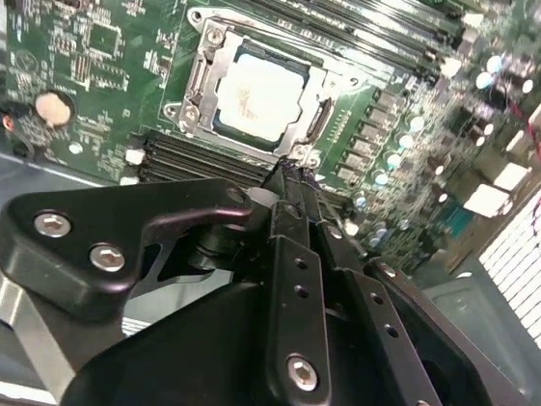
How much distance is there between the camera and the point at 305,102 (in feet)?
0.720

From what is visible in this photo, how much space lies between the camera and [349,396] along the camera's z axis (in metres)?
0.070

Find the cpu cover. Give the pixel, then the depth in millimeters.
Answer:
(203, 85), 216 millimeters

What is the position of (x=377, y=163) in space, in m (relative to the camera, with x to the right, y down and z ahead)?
(0.069, -0.026, 0.249)

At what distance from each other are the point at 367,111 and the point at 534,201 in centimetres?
10.8

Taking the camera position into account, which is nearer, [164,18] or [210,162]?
[164,18]

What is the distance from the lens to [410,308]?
10.5 centimetres

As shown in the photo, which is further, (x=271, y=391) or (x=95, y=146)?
(x=95, y=146)

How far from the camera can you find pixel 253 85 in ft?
0.700

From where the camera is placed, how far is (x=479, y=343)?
0.203 meters

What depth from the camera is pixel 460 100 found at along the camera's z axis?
22.7cm

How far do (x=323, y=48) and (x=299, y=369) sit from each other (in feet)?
0.612

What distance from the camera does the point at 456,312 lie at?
223mm

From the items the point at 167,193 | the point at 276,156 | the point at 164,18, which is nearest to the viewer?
the point at 167,193

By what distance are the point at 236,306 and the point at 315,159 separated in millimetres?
179

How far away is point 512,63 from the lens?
21.6 centimetres

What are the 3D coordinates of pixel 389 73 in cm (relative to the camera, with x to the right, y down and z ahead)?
(6.7, -7.4, 21.9)
